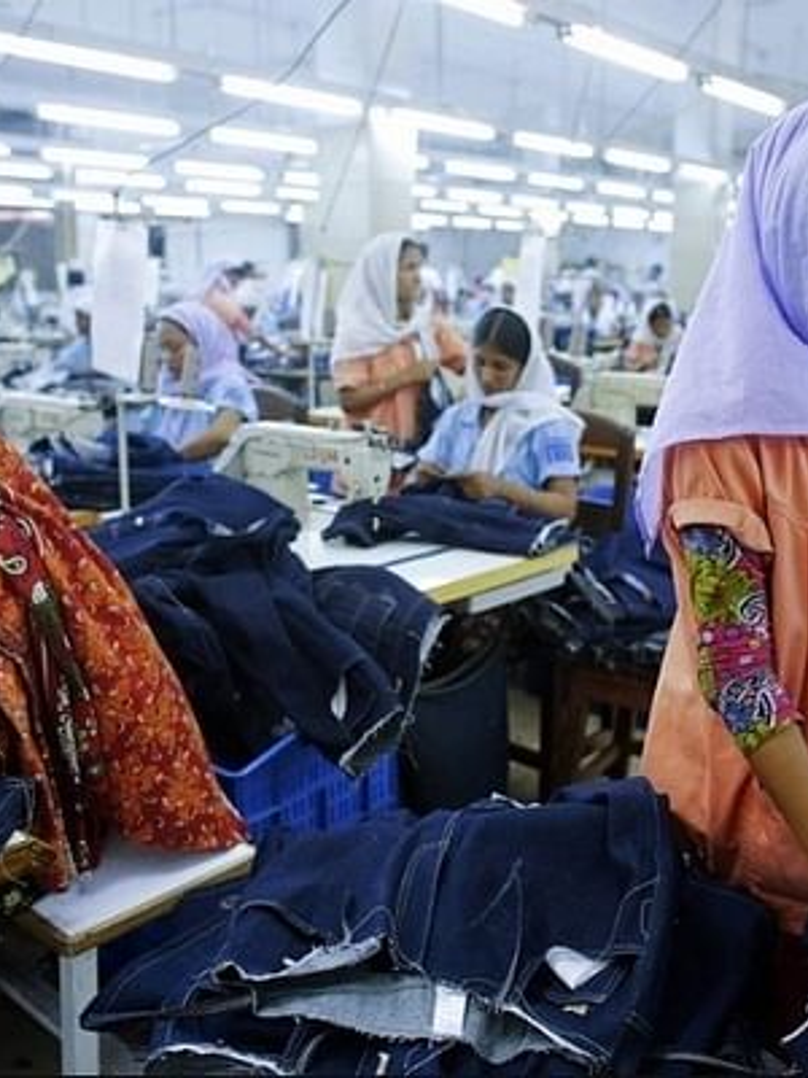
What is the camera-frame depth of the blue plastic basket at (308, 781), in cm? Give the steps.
Edge pixels: (225, 793), (398, 761)
Physical span across the view ~ 34.4 cm
Span in pixels = sqrt((398 - 225)**2 + (793 - 761)**2) = 176 px
Focal length ~ 1150 px
Depth = focal length * physical span / span in pixels = 1150 * 34.4 / 176 = 224.8 cm
